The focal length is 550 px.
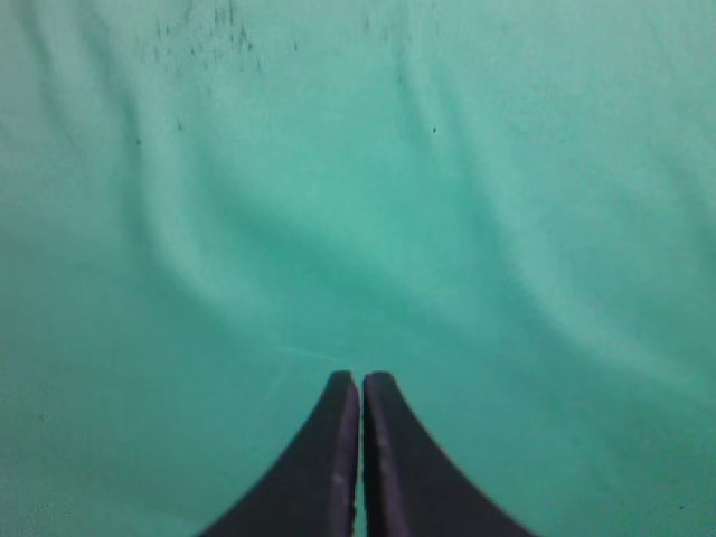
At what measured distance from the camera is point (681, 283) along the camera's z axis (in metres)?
0.238

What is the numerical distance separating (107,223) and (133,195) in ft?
0.056

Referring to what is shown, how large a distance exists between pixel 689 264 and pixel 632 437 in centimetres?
7.8

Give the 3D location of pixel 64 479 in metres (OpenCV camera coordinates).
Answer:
(-0.124, 0.096, 0.232)

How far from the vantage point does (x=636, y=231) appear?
242 mm

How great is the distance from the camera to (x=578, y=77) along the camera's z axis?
0.255 m

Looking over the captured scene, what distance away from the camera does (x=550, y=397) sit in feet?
0.755

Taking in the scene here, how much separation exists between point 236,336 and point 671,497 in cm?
19.0

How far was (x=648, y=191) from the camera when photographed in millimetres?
245

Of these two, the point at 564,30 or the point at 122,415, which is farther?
the point at 564,30

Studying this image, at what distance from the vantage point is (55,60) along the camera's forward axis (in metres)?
0.266

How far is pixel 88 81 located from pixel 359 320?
0.172m

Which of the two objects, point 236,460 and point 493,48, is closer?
point 236,460

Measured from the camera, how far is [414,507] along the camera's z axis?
0.225 feet

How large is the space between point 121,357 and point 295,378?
7.7cm

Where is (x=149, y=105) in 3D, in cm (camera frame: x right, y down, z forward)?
(-9.9, -6.7, 26.0)

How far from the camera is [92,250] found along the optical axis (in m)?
0.249

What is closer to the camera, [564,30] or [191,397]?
[191,397]

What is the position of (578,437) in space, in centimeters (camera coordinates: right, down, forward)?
(9.0, 7.8, 22.7)

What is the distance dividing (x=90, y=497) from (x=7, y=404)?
0.178 feet

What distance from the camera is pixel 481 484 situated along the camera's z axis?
0.741ft
